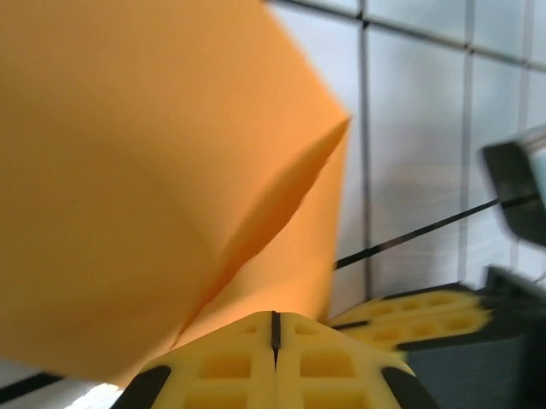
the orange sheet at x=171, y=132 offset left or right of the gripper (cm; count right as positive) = -3.0
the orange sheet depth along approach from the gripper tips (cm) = 2.5
